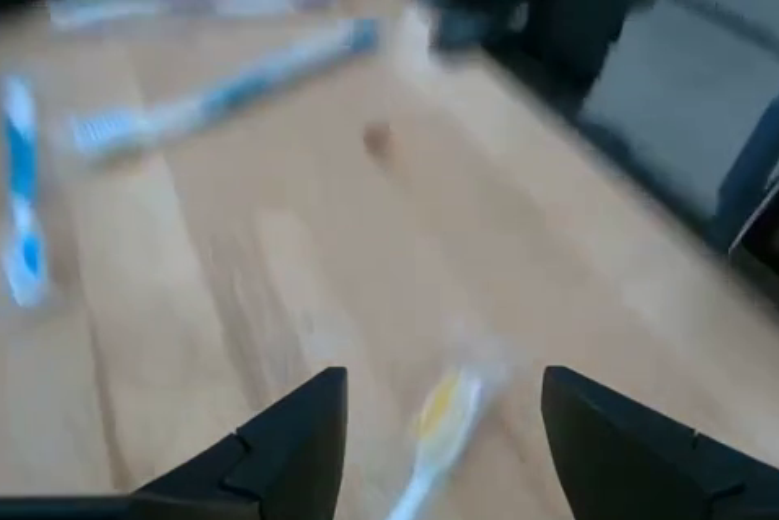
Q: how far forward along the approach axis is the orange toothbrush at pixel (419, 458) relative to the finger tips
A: Close to 0.045 metres.
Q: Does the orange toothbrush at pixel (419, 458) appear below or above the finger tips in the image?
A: The orange toothbrush at pixel (419, 458) appears below the finger tips in the image.
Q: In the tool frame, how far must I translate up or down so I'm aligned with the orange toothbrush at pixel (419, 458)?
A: It's 0.053 metres down.
